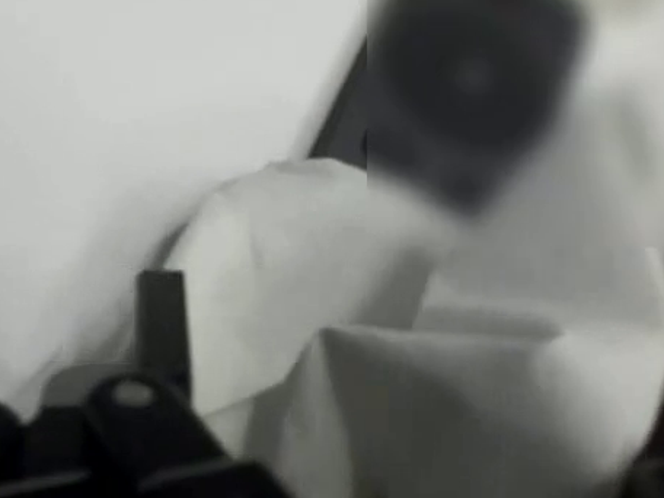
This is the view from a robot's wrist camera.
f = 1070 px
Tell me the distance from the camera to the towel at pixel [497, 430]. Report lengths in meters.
0.148 metres.
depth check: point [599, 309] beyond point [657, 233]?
No.
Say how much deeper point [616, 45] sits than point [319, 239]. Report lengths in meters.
0.084 metres.
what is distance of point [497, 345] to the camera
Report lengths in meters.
0.151 metres.
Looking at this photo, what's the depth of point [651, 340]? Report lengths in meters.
0.144 metres.
